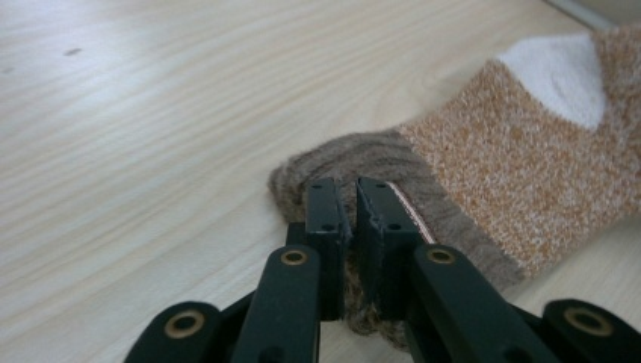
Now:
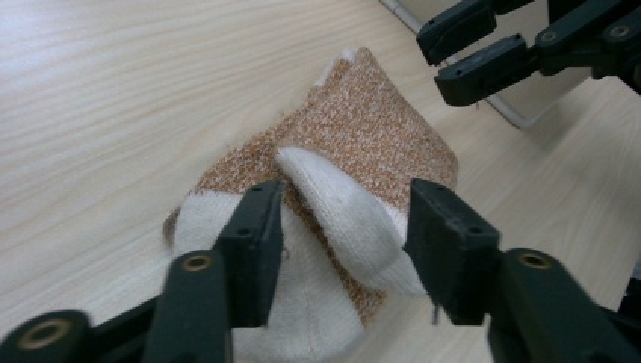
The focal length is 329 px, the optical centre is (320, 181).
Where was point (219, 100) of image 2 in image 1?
[348, 84]
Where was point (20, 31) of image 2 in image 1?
[159, 38]
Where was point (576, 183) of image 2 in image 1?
out of view
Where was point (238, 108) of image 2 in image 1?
[368, 91]
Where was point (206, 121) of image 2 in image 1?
[340, 107]
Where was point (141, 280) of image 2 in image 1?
hidden
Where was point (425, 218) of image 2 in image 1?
on the gripper
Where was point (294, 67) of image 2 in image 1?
[415, 44]
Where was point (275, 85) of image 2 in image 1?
[401, 64]
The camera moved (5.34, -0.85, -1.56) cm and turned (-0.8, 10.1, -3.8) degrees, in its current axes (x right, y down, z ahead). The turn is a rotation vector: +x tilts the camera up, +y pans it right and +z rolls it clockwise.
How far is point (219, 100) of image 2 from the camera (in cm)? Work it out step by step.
In image 1: (348, 84)
Lens distortion: small
With the camera's turn undone = (348, 84) rotated by (0.8, -10.1, 3.8) degrees = (296, 79)
Parallax in x = 296 - 219 = 77 px
Pixels from centre = 296 - 320 = -24 px
Depth = (focal length * move right - pixels from centre * move ahead) / parallax = (329 * 5.34 - (-24) * (-1.56)) / 77 = (1756.86 - 37.44) / 77 = 1719.42 / 77 = 22.3 cm
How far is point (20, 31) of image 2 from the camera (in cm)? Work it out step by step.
In image 1: (159, 38)
Lens distortion: small
With the camera's turn undone = (159, 38) rotated by (0.8, -10.1, 3.8) degrees = (90, 3)
Parallax in x = 90 - 20 = 70 px
Pixels from centre = 90 - 320 = -230 px
Depth = (focal length * move right - pixels from centre * move ahead) / parallax = (329 * 5.34 - (-230) * (-1.56)) / 70 = (1756.86 - 358.8) / 70 = 1398.06 / 70 = 20.0 cm
